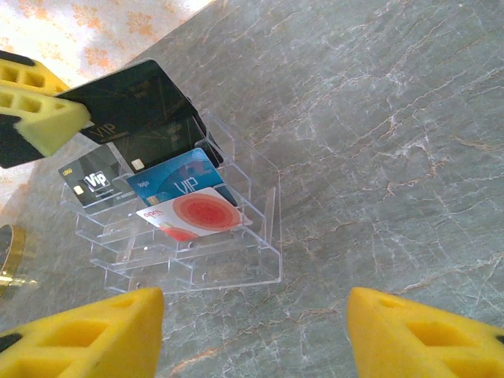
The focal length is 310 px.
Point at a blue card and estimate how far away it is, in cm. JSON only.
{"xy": [177, 181], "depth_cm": 23.9}
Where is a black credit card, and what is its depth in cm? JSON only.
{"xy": [138, 110], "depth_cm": 20.1}
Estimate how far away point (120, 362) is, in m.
0.066
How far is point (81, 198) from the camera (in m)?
0.312
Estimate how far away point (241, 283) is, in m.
0.265
